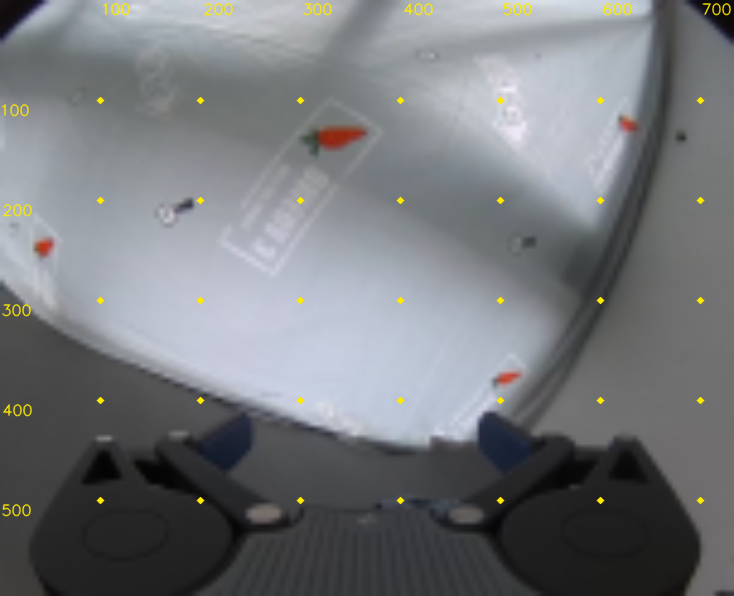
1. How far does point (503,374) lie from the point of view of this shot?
About 621 mm
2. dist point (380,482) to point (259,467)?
About 202 mm
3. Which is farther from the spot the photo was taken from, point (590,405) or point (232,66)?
Point (590,405)
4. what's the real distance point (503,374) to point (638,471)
About 591 mm
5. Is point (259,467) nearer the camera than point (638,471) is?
No
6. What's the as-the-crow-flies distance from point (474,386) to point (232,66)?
About 656 mm
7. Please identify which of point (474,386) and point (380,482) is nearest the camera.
Point (380,482)
